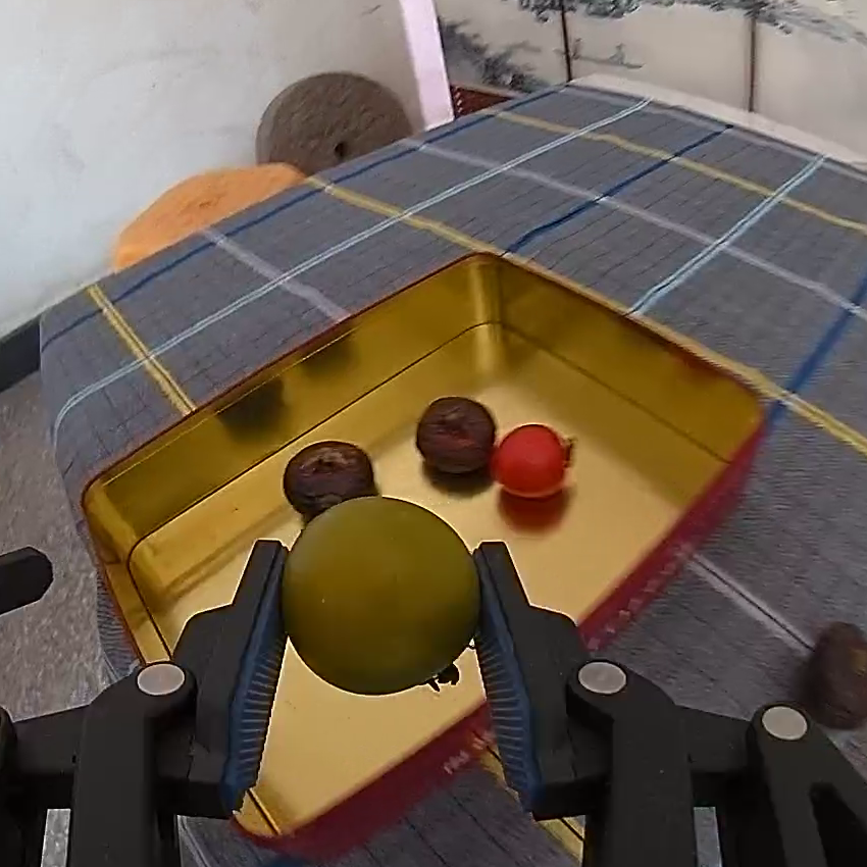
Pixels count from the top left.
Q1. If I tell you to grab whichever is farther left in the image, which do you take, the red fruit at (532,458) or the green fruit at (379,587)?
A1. the green fruit

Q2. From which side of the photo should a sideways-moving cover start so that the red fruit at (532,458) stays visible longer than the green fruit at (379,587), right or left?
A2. left

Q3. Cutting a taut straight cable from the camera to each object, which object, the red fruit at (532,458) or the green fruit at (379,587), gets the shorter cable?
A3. the green fruit

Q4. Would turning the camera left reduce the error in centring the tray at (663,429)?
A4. no

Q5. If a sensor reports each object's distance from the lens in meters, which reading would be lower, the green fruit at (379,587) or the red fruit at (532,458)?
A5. the green fruit

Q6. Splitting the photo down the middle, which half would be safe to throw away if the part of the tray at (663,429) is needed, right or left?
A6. left

